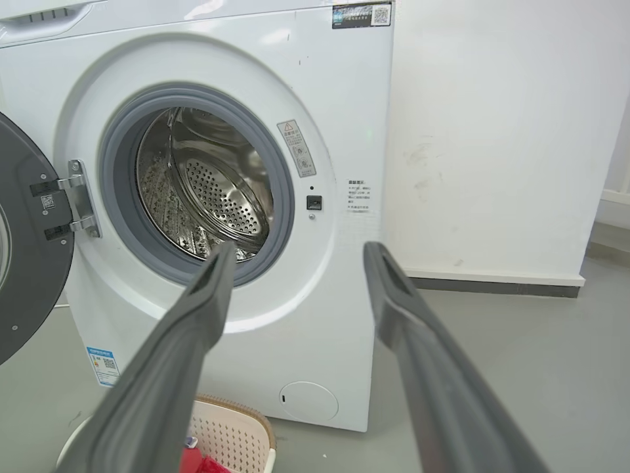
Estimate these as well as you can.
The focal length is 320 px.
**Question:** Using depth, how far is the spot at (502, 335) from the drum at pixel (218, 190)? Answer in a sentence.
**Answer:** In the real scene, the spot at (502, 335) and the drum at pixel (218, 190) are separated by 88.5 centimeters, point to point.

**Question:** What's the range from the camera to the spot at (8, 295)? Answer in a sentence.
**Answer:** The camera depth at the spot at (8, 295) is 45.6 centimeters.

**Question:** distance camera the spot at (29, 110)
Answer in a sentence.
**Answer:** The estimated depth of the spot at (29, 110) from the camera is 47.3 centimeters.

